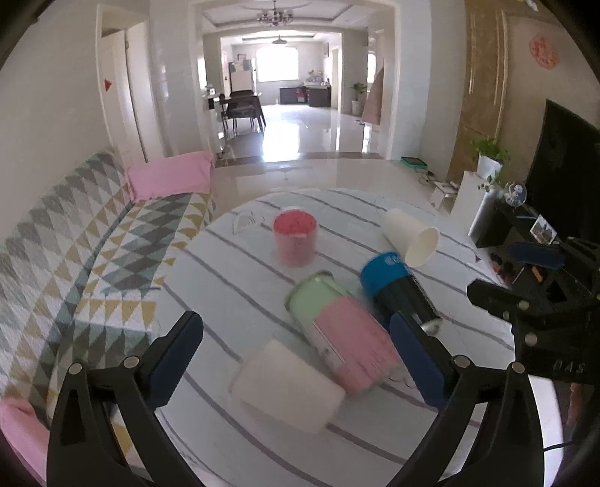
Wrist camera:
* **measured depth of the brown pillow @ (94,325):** Not in this picture
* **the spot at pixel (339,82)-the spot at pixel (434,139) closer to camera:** The spot at pixel (434,139)
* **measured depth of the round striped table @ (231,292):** 29.8 centimeters
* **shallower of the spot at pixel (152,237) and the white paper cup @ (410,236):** The white paper cup @ (410,236)
